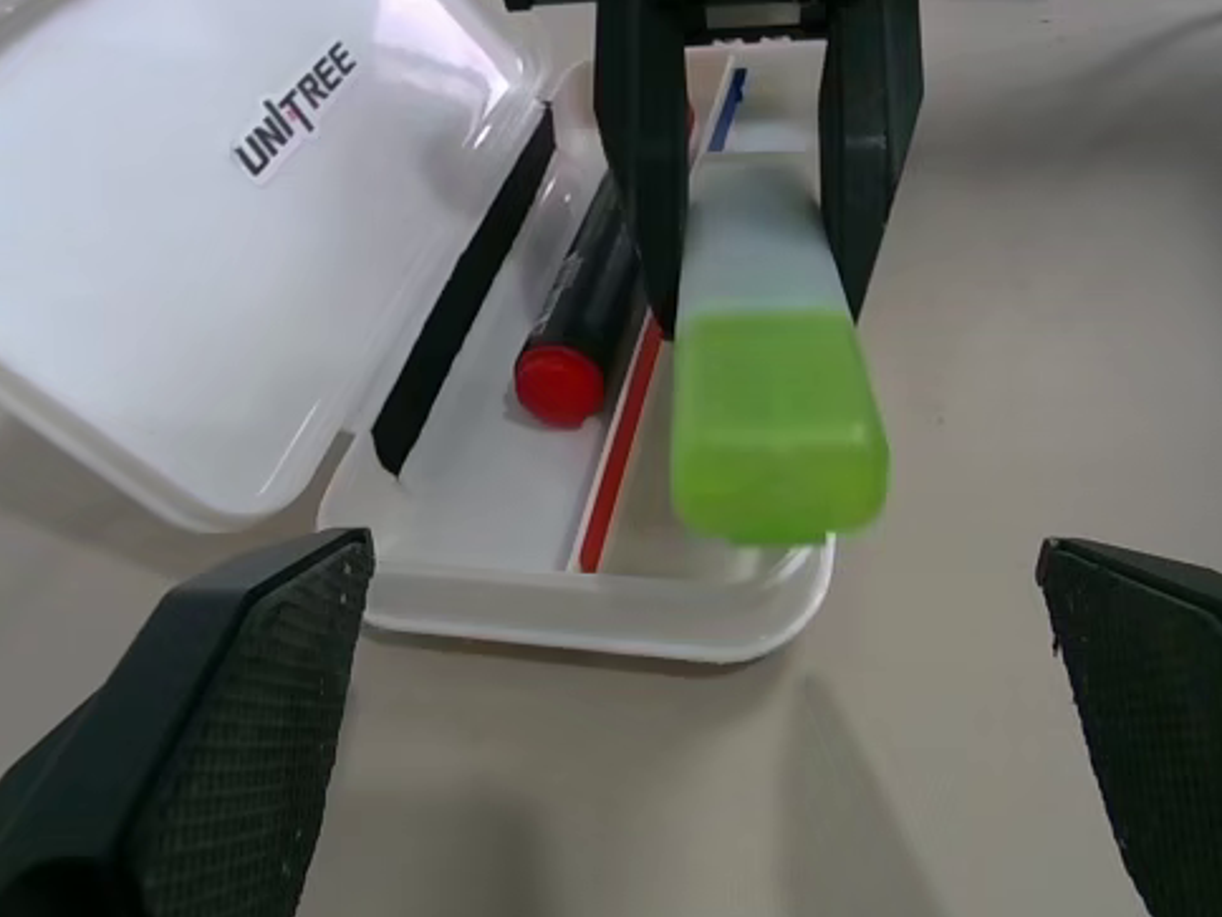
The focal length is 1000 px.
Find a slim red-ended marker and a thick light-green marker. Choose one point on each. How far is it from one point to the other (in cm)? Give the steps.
Slim red-ended marker: pixel (584, 317), depth ≈ 19.3 cm
Thick light-green marker: pixel (766, 382), depth ≈ 12.4 cm
Gap across the image ≈ 3.4 cm
Depth gap = 19.3 − 12.4 = 6.9 cm
Distance = √(gap across the image² + depth gap²) = √(3.4² + 6.9²) = 7.7 cm
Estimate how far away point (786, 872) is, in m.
0.134
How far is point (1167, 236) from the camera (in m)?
0.216
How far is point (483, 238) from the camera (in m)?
0.222
